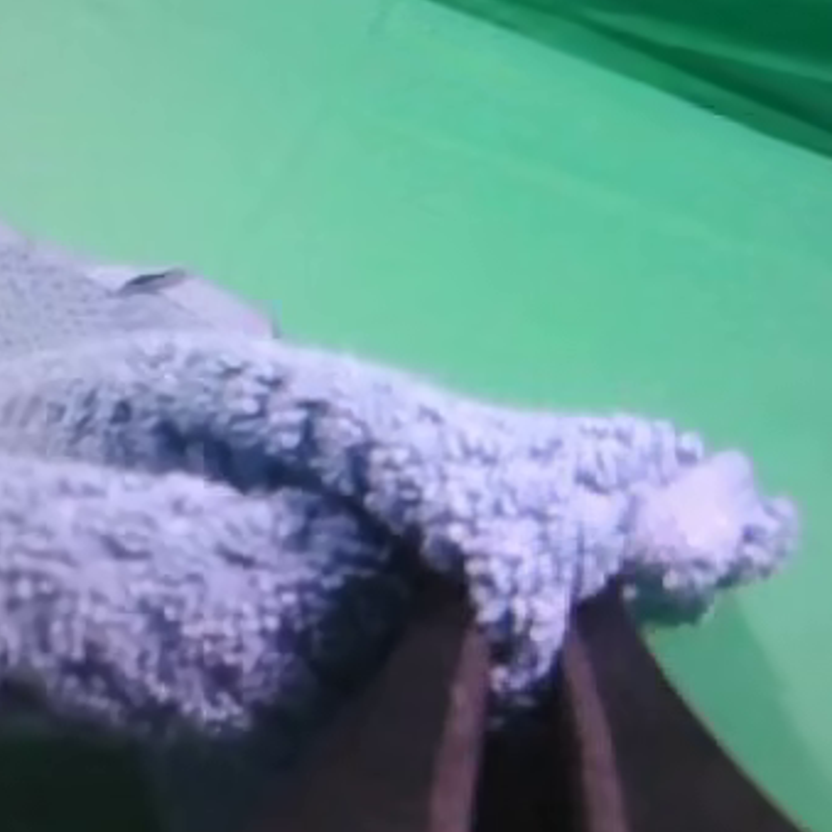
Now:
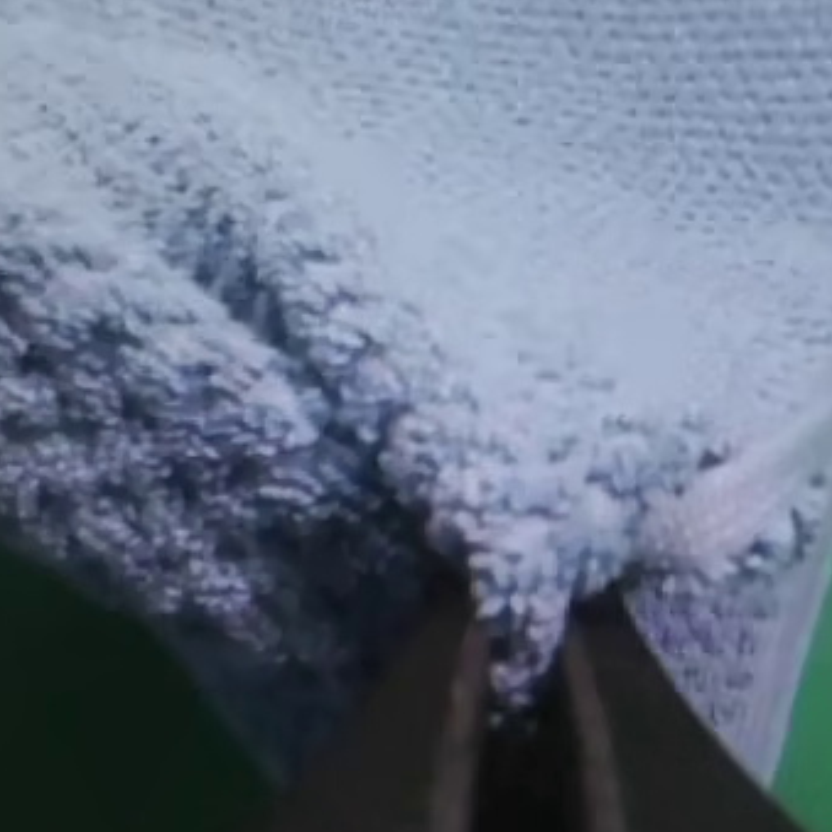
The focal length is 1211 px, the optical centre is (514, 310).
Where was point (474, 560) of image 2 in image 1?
moved
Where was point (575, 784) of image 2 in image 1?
on the gripper
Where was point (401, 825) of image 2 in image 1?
on the gripper
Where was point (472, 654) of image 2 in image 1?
on the gripper
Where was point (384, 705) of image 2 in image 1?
on the gripper
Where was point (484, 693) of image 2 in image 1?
on the gripper
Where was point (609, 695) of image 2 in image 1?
on the gripper
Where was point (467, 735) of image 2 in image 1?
on the gripper
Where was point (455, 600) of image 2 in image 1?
on the gripper
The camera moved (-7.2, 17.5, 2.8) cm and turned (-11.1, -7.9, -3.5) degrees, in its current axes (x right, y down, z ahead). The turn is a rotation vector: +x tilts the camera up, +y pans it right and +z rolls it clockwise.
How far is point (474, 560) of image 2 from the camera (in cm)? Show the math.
Same point in image 1: it moved, so can't triangulate
Estimated depth ≈ 11.4 cm
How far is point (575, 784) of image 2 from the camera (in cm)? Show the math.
Same point in image 1: it moves with the camera, so can't triangulate
Estimated depth ≈ 8.9 cm
